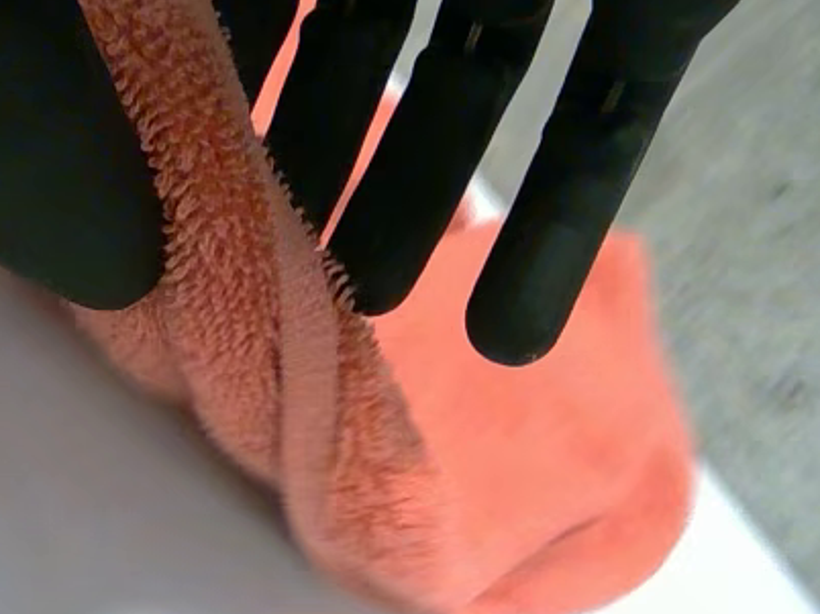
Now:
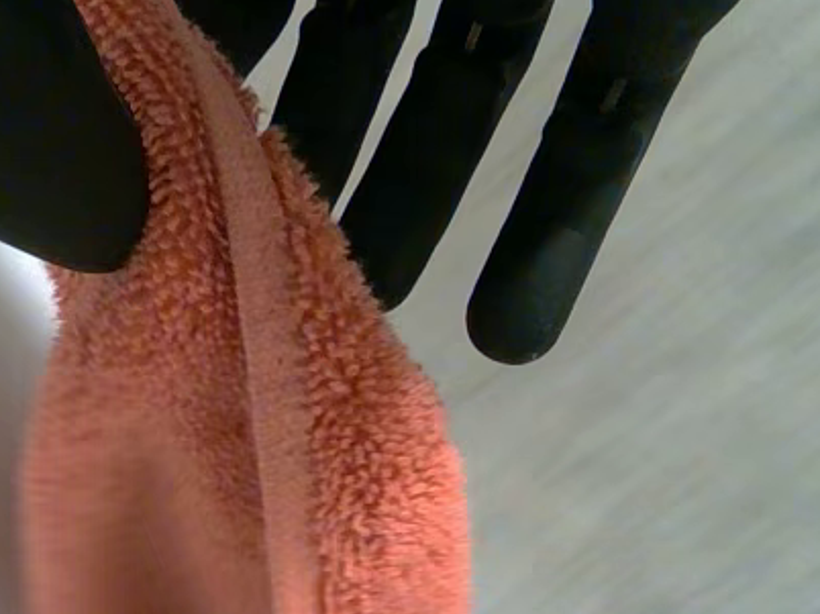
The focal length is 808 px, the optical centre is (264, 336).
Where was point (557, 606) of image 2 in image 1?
out of view
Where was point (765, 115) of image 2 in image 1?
out of view
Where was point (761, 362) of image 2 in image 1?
out of view
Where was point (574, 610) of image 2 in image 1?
out of view
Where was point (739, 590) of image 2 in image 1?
out of view
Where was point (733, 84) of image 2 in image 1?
out of view
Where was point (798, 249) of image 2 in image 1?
out of view
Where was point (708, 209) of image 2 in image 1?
out of view
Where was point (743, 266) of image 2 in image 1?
out of view
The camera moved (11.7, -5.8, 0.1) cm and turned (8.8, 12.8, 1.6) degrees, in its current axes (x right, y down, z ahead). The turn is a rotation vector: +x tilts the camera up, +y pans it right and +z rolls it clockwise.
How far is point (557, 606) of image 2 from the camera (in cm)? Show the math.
Match in image 1: out of view, so can't triangulate
Estimated depth ≈ 54.3 cm
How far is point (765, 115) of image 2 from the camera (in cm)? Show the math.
Match in image 1: out of view, so can't triangulate
Estimated depth ≈ 52.0 cm
